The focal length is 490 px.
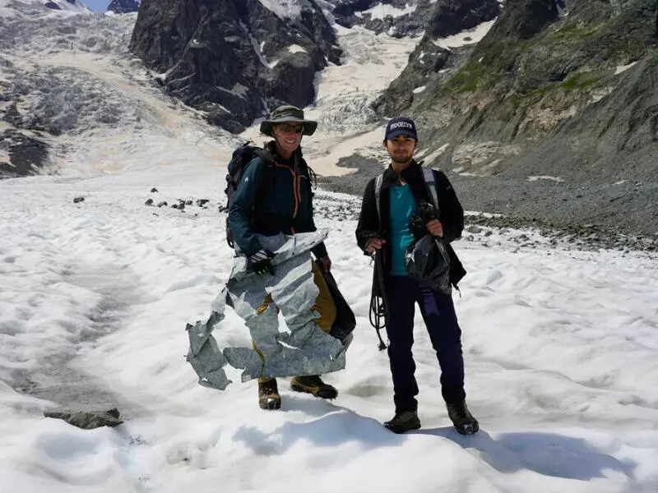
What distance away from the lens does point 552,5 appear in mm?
74500

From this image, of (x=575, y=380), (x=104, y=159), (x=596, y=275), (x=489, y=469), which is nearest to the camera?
(x=489, y=469)

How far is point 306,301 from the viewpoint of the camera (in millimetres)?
4062

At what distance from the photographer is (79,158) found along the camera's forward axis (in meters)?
69.4

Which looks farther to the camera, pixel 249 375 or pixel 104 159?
pixel 104 159

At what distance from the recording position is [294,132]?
4410 mm

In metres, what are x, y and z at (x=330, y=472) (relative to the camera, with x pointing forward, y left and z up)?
(3.36, -0.01, -1.55)

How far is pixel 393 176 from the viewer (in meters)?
4.08

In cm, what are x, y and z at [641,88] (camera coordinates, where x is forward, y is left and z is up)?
(3181, -2032, 1028)

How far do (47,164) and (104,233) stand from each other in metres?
60.0

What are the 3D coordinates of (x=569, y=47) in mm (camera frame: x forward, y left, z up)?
(48000, -23564, 19536)

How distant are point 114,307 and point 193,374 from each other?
3.48 meters

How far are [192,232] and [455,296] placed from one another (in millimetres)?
8972

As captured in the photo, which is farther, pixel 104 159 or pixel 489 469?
pixel 104 159

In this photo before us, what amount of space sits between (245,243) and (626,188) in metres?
22.1

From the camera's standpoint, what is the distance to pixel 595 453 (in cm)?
370

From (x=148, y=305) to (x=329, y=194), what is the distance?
27.4 metres

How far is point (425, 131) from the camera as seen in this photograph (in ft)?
220

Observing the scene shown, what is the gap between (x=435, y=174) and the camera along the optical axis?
13.1 ft

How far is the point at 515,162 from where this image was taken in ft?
130

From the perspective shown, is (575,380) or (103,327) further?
(103,327)

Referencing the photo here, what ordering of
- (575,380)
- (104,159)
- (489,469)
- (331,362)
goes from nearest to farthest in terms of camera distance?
1. (489,469)
2. (331,362)
3. (575,380)
4. (104,159)

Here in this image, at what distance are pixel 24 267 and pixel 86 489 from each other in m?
7.72
